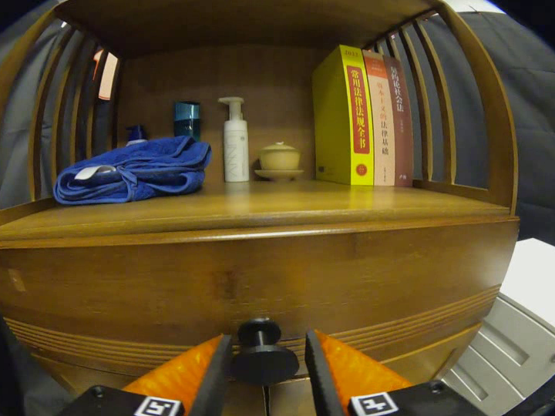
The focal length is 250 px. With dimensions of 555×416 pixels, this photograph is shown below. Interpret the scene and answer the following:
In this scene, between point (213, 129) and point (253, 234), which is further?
point (213, 129)

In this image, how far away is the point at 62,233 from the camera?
112 millimetres

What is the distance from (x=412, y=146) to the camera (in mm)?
370

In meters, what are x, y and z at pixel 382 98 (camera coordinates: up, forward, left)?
(0.211, 0.352, -0.171)

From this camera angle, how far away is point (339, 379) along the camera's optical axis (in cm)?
7.9

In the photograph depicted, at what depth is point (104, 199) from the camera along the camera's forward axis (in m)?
0.220

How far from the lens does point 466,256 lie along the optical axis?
16.1 centimetres

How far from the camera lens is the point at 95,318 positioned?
0.121m

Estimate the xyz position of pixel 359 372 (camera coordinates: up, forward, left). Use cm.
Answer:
(-8.0, 8.3, -3.7)

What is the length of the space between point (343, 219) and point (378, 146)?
0.279 m

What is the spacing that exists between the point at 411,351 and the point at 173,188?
30.0 centimetres

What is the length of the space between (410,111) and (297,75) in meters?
0.257

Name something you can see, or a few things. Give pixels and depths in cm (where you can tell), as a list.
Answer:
- round drawer knob (261,353): 11.1 cm
- countertop (246,209)

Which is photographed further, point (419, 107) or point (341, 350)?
point (419, 107)

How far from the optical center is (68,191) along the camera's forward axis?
0.711ft

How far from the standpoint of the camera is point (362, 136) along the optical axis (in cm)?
35.6

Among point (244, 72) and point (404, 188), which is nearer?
point (404, 188)

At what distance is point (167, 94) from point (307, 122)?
305 millimetres
